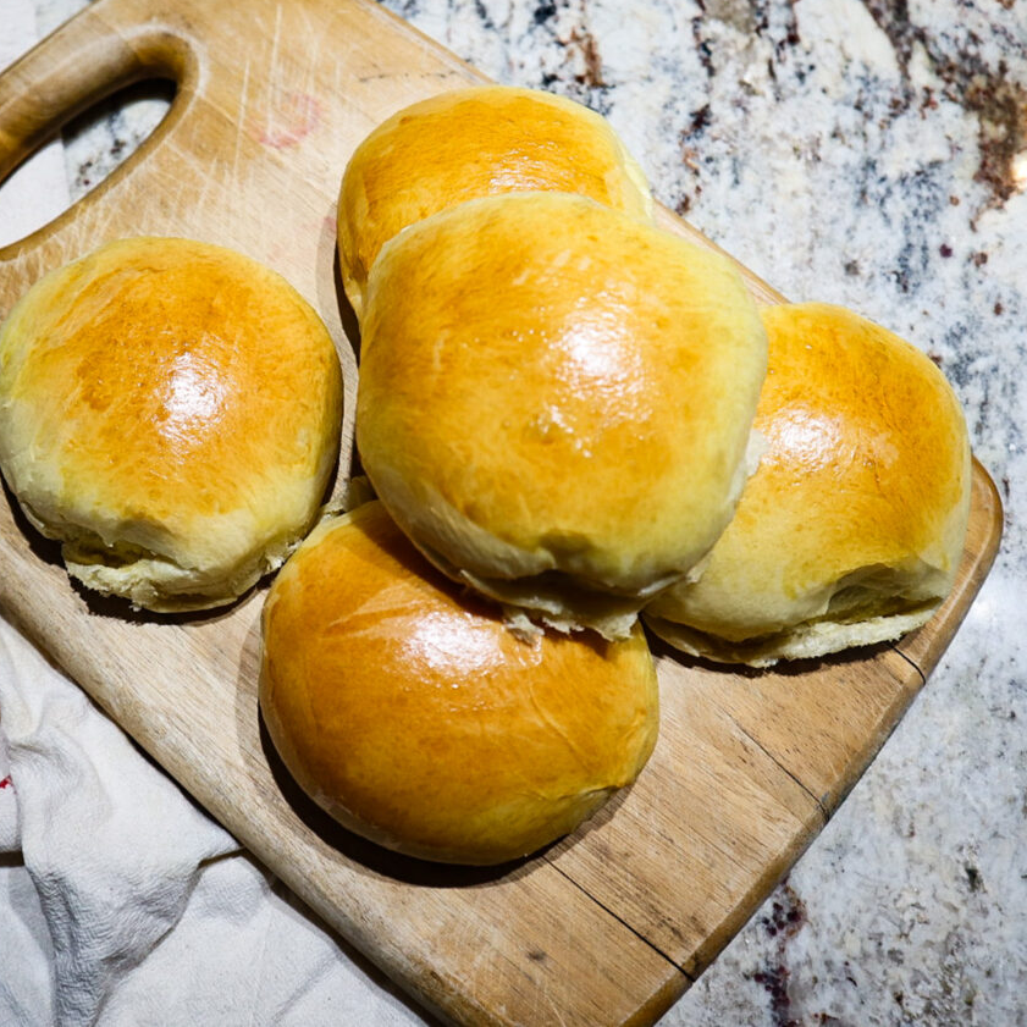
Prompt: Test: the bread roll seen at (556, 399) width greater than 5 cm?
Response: yep

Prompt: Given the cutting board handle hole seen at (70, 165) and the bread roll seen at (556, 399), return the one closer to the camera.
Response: the bread roll

